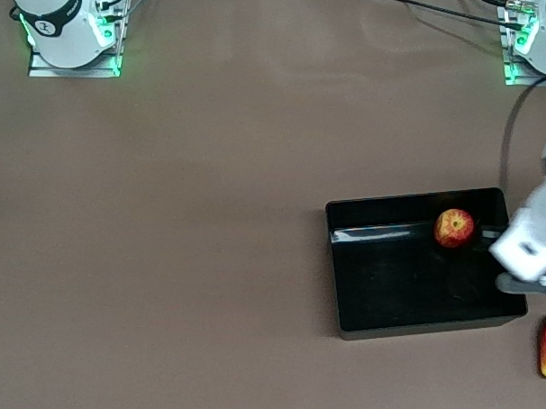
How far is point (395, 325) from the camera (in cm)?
108.0
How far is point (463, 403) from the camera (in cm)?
103.8
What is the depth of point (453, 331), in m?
1.079
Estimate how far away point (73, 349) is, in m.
1.069
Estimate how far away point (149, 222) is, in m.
1.146
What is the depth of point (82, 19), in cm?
119.5
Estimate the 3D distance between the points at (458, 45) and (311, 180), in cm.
45.8
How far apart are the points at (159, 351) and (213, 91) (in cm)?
56.4
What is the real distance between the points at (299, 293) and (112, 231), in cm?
38.6
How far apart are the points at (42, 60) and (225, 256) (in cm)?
61.6
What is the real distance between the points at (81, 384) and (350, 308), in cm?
50.1
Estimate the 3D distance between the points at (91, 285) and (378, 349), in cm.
55.1
